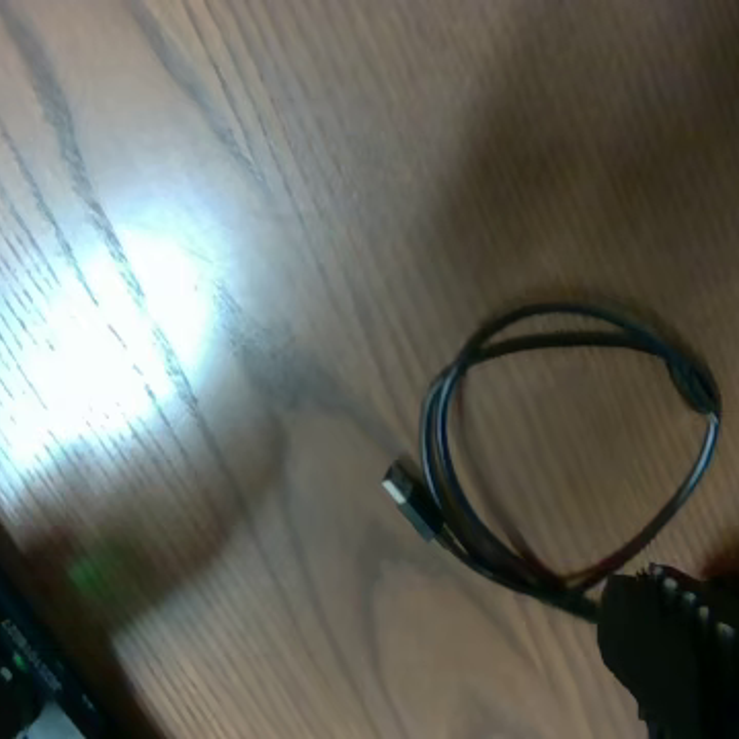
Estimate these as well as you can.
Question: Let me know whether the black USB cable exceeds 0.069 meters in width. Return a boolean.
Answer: true

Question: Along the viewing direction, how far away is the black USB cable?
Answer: approx. 0.291 meters

